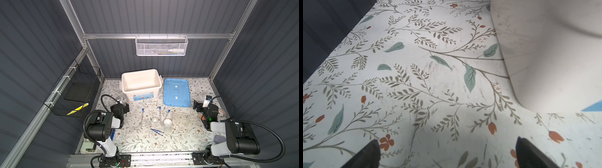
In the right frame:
how far r the fingers from the open white bin located at 572,29
A rough figure will do.
Distance is 0.10 m.
